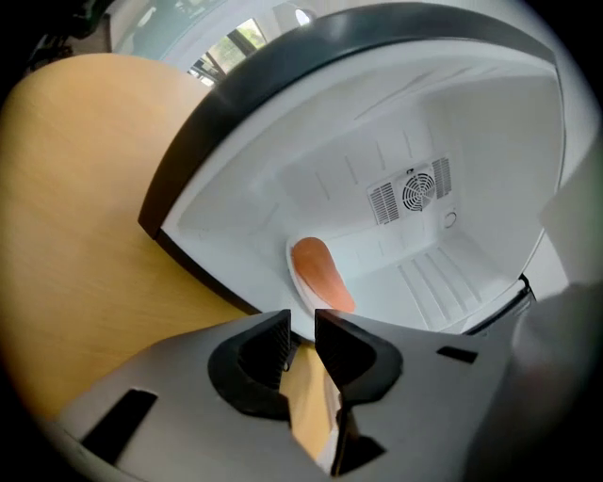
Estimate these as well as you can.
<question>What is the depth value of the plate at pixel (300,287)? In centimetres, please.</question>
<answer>16.6</answer>
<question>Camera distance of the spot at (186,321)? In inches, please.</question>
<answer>3.7</answer>
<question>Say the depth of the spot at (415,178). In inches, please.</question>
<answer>8.7</answer>
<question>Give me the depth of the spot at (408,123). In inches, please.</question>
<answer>6.6</answer>
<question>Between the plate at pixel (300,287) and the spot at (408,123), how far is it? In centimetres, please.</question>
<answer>31.5</answer>
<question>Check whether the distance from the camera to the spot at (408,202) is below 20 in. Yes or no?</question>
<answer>Yes</answer>
